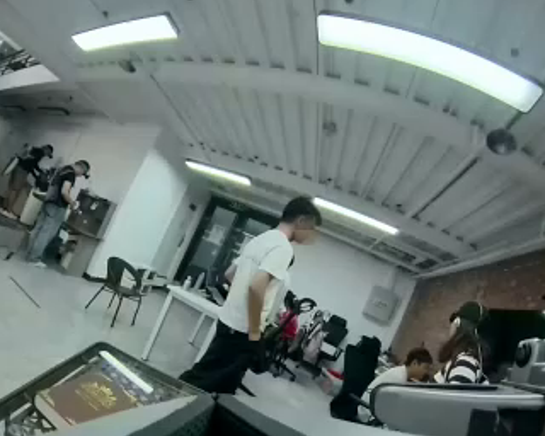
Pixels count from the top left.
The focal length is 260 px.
**Question:** Need depth of the surface at 384,140 from the camera. Say it as you would aloud.
**Answer:** nine feet

**Question:** Estimate how far the surface at 80,286 lies from the surface at 188,130 in the physical scene. Say it as you would aloud.
**Answer:** ten feet

**Question:** Is the surface at 254,120 nearer to the camera than the surface at 424,222, or the other way round?
**Answer:** the surface at 254,120

**Question:** please estimate depth for the surface at 80,286
Say it as you would aloud.
**Answer:** nine feet

**Question:** What's the distance from my viewpoint to the surface at 188,130? Say it as you would aloud.
**Answer:** thirteen feet

**Question:** Is the surface at 278,58 nearer to the camera than the surface at 137,431, or the other way round?
**Answer:** the surface at 137,431

**Question:** I need the actual distance from the surface at 384,140 to the surface at 137,431, not the on-screen one. Say it as you would aloud.
**Answer:** ten feet

